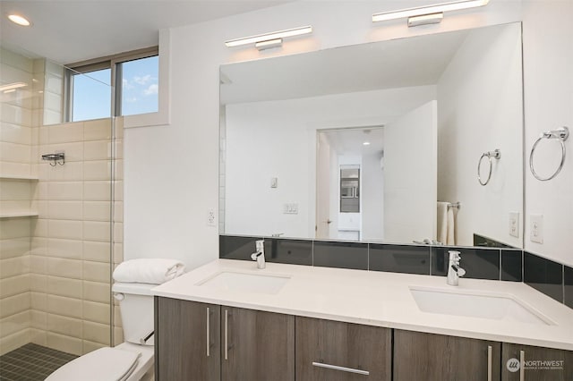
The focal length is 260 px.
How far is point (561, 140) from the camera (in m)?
0.996
